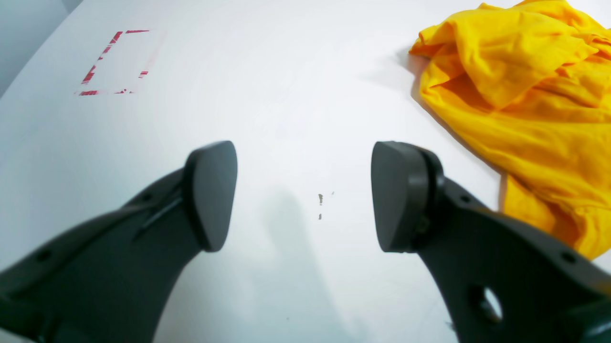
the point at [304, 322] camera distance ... 7 inches.
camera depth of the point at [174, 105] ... 12 inches.
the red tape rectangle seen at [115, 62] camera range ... 14 inches.
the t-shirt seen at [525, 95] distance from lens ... 9 inches.
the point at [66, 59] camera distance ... 15 inches.
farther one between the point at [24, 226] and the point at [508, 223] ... The point at [24, 226].
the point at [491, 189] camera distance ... 8 inches.
